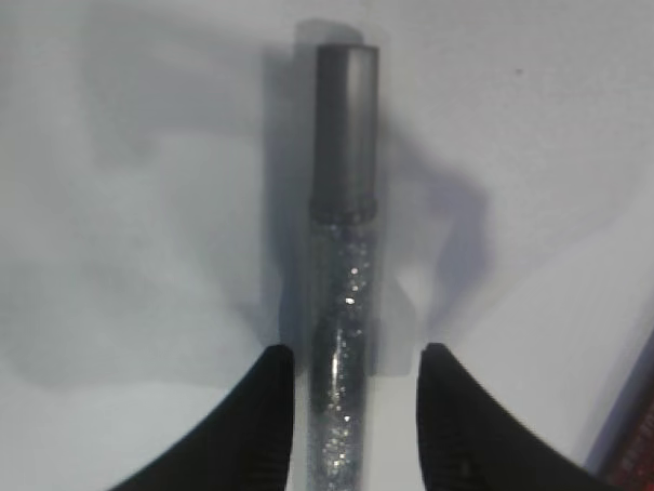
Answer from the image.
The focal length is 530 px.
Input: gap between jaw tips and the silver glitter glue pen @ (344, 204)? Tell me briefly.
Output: 4.5 cm from the fingertips.
